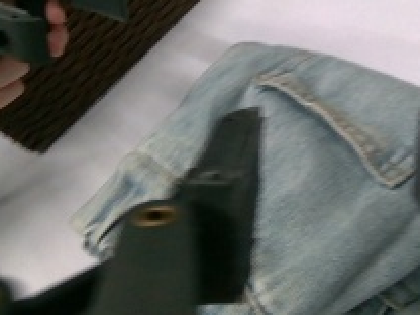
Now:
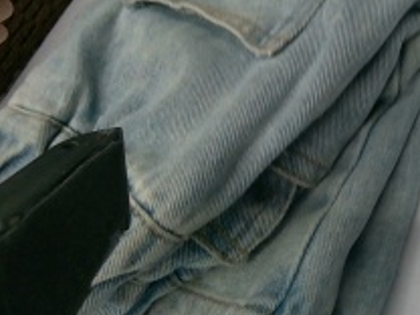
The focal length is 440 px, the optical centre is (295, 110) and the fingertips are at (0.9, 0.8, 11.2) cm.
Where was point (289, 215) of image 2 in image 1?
out of view
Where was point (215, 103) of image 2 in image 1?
[331, 216]
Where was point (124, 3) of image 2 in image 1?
[253, 81]
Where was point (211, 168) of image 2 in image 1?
[326, 288]
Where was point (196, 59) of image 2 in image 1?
[319, 165]
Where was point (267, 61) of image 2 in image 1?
[386, 190]
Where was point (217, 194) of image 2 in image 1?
[324, 310]
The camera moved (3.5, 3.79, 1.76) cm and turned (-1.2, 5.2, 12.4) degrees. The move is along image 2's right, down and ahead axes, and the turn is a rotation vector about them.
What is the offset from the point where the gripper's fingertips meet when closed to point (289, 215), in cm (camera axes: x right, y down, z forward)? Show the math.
In image 1: out of view, so can't triangulate
Estimated depth ≈ 16.0 cm
Right of the camera = (x - centre x) · depth / focal length = (289 - 295) · 16.0 / 440 = -0.2 cm
Down from the camera = (y - centre y) · depth / focal length = (215 - 110) · 16.0 / 440 = 3.8 cm
From the fingertips = (right, down, depth) - fingertips = (-0.2, 3.8, 16.0) - (0.9, 0.8, 11.2) = (-1.1, 3.0, 4.8) cm
If I closed now, would that point be between the fingertips? no
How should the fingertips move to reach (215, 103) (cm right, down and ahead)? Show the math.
In image 1: (331, 216)
Lens distortion: small
Corrected for the turn = (331, 216) rotated by (1.2, -5.2, -12.4) degrees = (312, 200)
Parallax in x = 312 - 215 = 97 px
Pixels from centre = 312 - 295 = 17 px
Depth = (focal length · move right - pixels from centre · move ahead) / parallax = (440 · 3.5 - 17 · 1.76) / 97 = (1540 - 29.92) / 97 = 1510.08 / 97 = 15.6 cm
Right of the camera = (x - centre x) · depth / focal length = (215 - 295) · 15.6 / 440 = -2.8 cm
Down from the camera = (y - centre y) · depth / focal length = (103 - 110) · 15.6 / 440 = -0.2 cm
From the fingertips = (right, down, depth) - fingertips = (-2.8, -0.2, 15.6) - (0.9, 0.8, 11.2) = (-3.7, -1.0, 4.4) cm
If I closed now, would that point be between the fingertips? no
